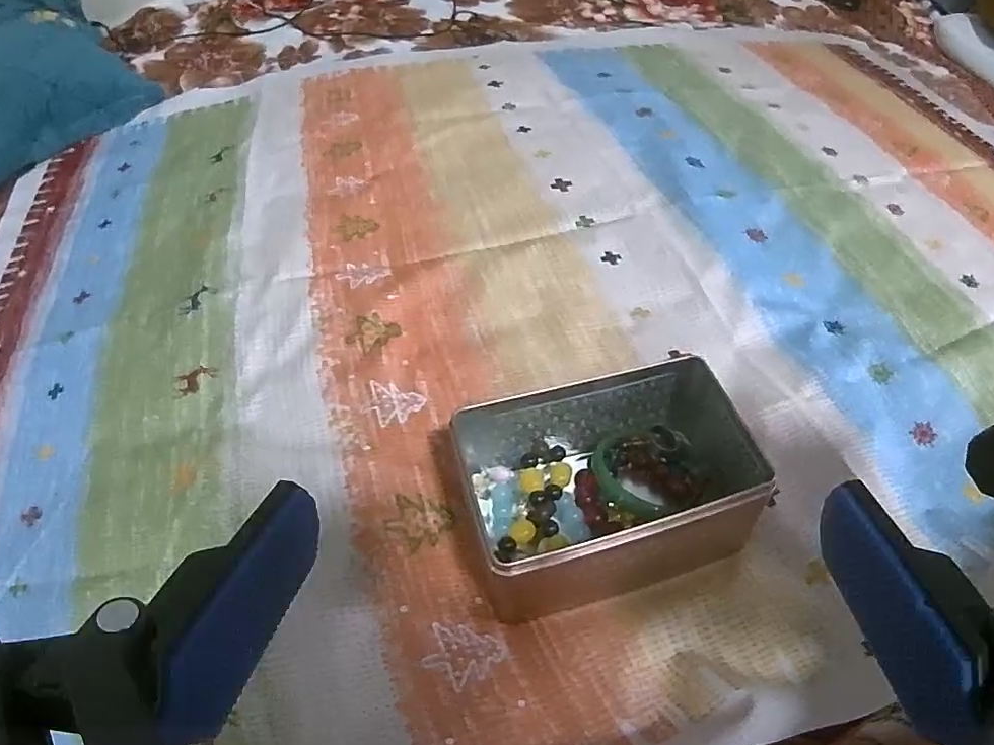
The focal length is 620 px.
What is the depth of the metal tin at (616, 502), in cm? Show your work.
Real size ~ 10.9 cm
Edges: (584, 382), (639, 586)
Size in the image = sqrt((639 - 584)**2 + (586 - 382)**2) = 211 px
Depth = focal length * real size / size in the image = 620 * 10.9 / 211 = 32.0 cm
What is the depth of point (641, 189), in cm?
56.2
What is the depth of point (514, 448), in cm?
33.3
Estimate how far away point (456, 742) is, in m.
0.23
